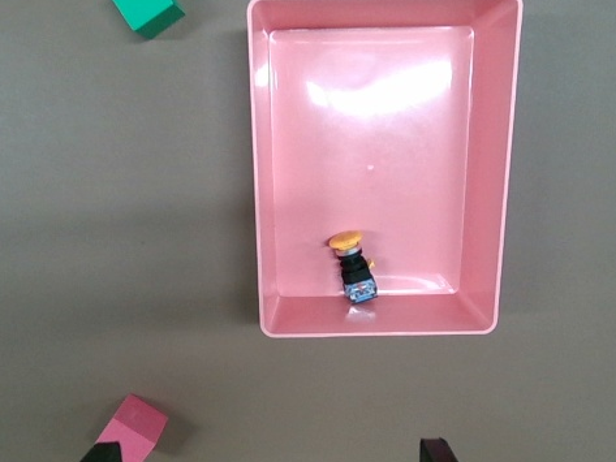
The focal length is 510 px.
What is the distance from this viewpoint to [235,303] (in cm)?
60.7

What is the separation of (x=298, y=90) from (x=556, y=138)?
29.0cm

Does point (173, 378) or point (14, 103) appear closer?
point (14, 103)

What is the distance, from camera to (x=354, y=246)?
1.865ft

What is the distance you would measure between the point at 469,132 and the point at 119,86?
0.39m

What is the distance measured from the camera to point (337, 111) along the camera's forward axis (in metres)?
0.56

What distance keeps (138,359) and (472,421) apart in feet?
1.43

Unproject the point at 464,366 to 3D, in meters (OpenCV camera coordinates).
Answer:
(0.196, 0.170, 0.622)

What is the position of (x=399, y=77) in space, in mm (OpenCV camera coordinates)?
(98, -165, 553)

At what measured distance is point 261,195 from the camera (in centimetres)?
49.5

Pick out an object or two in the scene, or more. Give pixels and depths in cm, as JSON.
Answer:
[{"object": "red cube", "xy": [132, 428], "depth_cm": 58.1}, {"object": "button", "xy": [352, 267], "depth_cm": 57.2}, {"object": "tray", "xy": [498, 156], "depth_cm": 49.4}]

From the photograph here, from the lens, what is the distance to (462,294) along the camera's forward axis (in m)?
0.58

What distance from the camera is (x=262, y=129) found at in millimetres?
509

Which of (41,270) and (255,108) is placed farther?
(41,270)

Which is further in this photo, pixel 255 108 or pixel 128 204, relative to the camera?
pixel 128 204

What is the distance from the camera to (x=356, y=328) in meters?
0.52

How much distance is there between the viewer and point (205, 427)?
642 millimetres

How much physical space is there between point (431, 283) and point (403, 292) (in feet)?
0.12
